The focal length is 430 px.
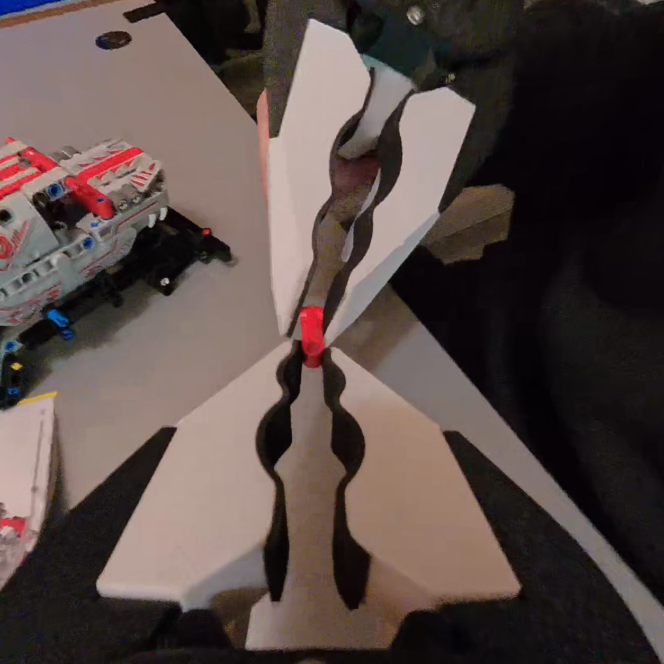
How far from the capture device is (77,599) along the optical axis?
56 mm

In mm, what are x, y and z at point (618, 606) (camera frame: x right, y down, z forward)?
(42, 41, 59)

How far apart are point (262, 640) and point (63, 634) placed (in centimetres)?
14.9

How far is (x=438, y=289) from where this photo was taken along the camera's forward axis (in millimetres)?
364

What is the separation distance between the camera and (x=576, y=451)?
0.689 feet

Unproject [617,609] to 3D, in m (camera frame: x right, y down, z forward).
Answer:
(0.042, 0.041, 0.059)

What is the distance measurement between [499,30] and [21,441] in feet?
0.909

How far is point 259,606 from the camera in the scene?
0.174 metres

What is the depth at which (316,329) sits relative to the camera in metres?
0.150

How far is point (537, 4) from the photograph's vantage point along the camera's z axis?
29.0 centimetres

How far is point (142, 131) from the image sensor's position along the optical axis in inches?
14.69

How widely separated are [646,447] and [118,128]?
0.426 m

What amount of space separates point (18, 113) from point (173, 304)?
0.259 m

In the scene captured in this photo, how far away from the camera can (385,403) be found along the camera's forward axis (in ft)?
0.342

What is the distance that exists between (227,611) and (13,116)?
0.464 meters

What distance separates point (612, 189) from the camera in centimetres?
30.8

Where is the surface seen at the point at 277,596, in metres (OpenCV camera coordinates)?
(-0.022, 0.109, 0.159)
